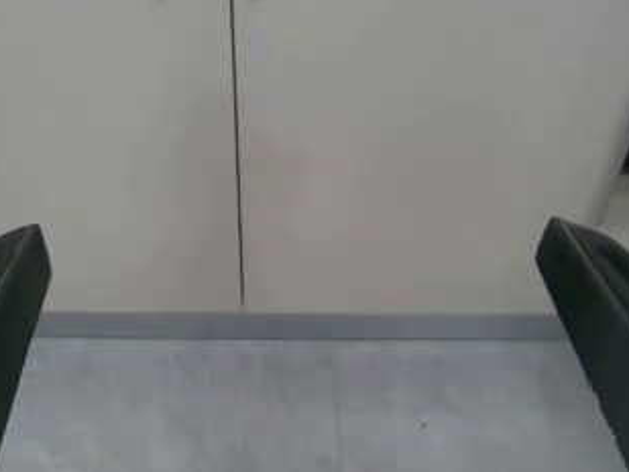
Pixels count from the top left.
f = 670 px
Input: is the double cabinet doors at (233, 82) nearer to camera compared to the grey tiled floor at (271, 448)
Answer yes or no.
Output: Yes.
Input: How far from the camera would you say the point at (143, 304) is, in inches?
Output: I'd say 33.8 inches.
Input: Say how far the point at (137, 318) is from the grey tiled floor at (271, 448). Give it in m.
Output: They're about 0.275 metres apart.
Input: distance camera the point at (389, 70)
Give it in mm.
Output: 665 millimetres from the camera.
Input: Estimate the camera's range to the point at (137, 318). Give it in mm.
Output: Roughly 948 millimetres.
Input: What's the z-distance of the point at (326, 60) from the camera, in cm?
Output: 65.4 centimetres.
